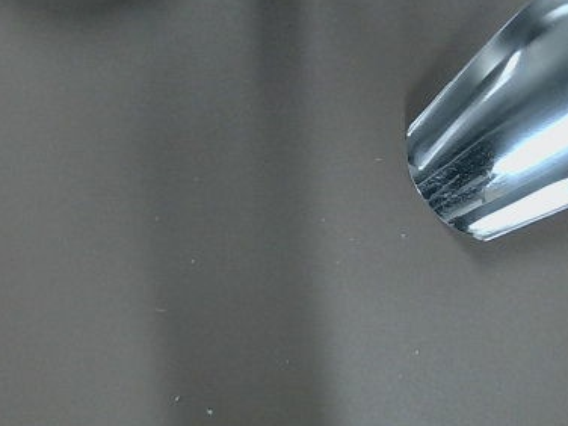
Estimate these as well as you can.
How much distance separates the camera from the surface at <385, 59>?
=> 0.367 m
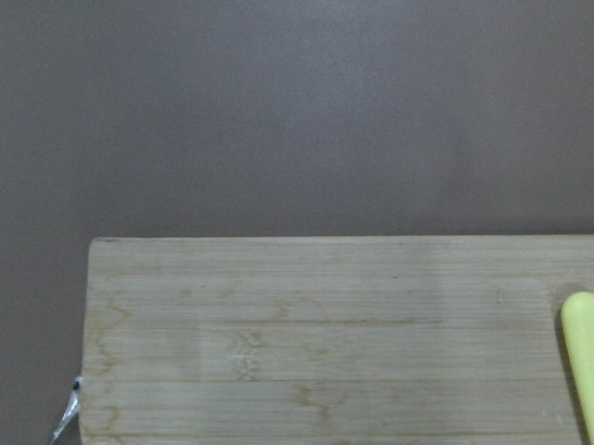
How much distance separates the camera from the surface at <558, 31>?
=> 0.233 m
